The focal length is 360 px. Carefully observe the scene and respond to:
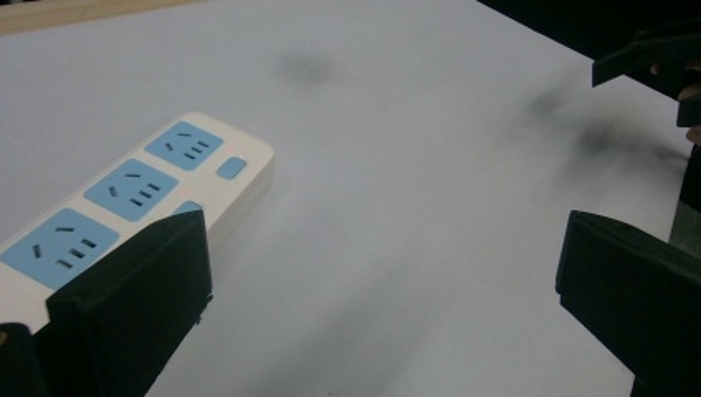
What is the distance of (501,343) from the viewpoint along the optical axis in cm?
21.4

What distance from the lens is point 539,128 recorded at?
0.372 meters

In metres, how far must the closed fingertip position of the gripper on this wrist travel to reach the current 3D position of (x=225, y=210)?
0.116

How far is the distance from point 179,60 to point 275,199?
17.6 cm

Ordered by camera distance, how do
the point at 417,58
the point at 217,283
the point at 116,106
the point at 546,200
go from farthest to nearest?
the point at 417,58 → the point at 546,200 → the point at 116,106 → the point at 217,283

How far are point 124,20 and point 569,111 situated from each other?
47.4 centimetres

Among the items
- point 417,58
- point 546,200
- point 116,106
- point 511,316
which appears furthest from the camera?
point 417,58

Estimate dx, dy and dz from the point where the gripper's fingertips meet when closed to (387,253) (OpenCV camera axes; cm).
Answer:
(1.5, 2.9, 12.5)

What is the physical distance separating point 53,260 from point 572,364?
0.927 ft

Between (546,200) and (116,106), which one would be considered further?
(546,200)

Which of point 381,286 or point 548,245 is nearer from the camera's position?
point 381,286

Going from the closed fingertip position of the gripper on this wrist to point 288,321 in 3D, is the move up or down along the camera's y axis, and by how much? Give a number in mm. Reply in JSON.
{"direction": "down", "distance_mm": 60}

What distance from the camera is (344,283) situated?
219mm

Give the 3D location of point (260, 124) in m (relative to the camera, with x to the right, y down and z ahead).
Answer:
(-0.073, -0.060, 0.290)

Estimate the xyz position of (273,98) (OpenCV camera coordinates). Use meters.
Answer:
(-0.067, -0.088, 0.314)

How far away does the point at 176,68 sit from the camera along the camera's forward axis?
1.024 ft

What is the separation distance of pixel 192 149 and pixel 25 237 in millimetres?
90

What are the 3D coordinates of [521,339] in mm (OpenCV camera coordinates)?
(105, 86, 219)

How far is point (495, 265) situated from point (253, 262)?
163 millimetres

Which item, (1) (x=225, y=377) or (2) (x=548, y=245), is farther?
(2) (x=548, y=245)

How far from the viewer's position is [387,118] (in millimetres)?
329

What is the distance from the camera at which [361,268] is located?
0.227 m

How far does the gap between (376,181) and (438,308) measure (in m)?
0.105

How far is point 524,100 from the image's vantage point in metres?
0.401

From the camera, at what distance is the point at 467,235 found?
0.261m

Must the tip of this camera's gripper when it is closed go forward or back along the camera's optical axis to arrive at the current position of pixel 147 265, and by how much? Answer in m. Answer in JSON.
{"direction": "back", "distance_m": 0.049}

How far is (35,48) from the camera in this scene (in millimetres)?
291
